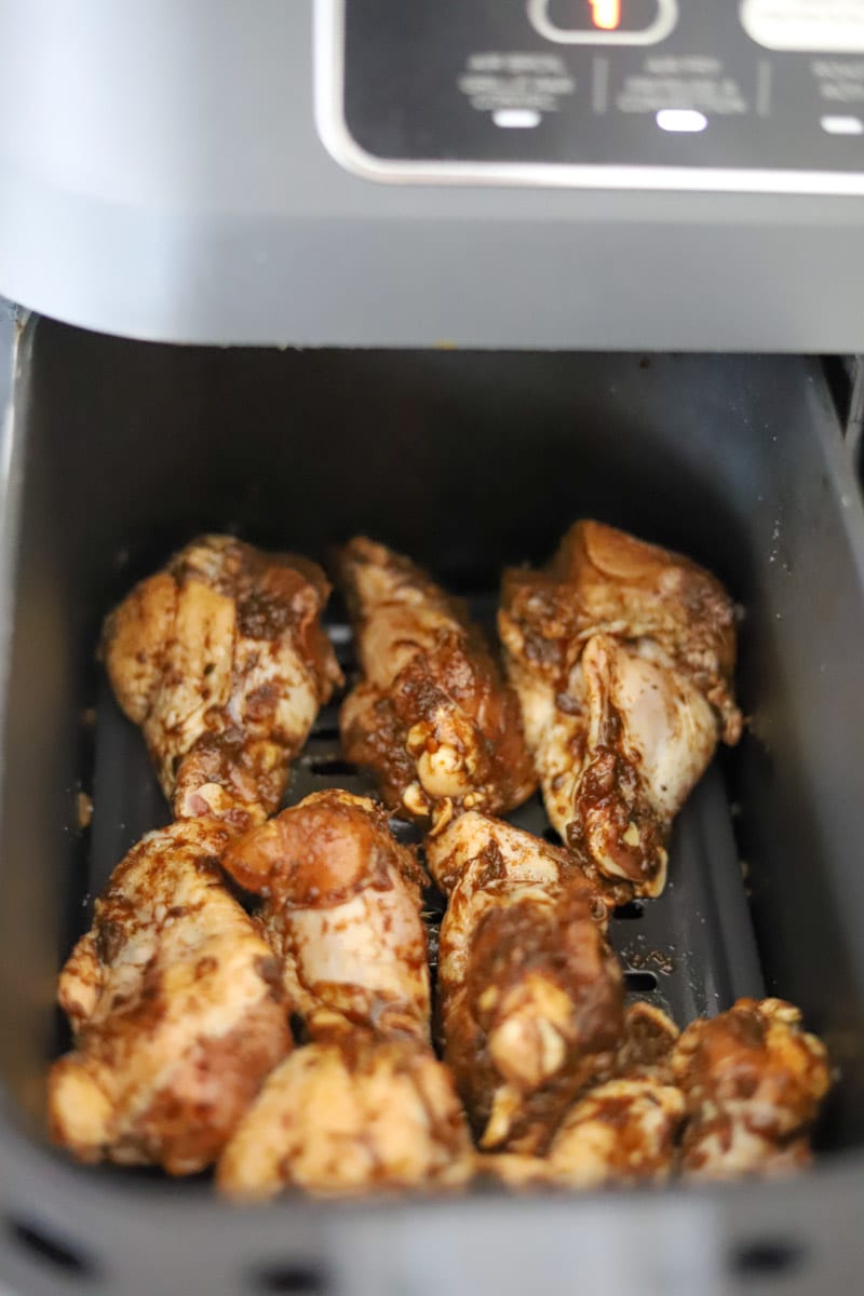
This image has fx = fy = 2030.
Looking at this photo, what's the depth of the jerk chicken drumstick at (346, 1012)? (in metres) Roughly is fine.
0.46 meters
